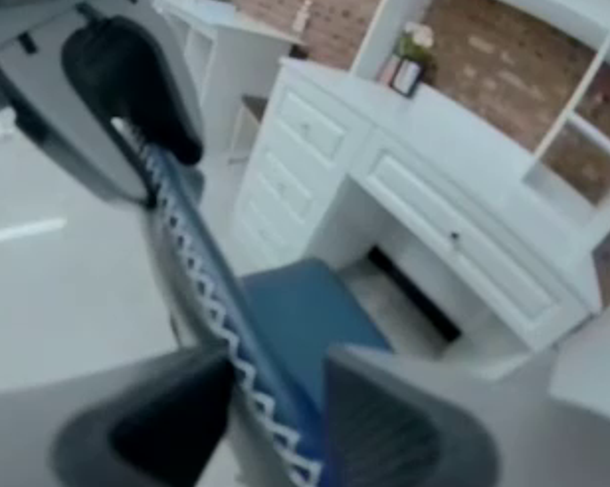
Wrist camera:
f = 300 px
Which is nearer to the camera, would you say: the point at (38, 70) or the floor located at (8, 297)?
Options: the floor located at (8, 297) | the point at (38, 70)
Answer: the point at (38, 70)
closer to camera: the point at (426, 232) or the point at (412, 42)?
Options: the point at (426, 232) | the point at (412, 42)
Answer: the point at (426, 232)
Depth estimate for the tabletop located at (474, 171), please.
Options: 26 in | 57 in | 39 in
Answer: 26 in
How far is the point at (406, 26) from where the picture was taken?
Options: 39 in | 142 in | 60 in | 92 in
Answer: 39 in
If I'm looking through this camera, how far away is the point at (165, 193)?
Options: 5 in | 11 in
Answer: 5 in
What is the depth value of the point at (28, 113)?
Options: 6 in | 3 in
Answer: 3 in
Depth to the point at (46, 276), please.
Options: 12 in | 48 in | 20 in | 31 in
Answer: 31 in
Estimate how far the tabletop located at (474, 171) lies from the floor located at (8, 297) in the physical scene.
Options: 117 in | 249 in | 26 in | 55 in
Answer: 55 in
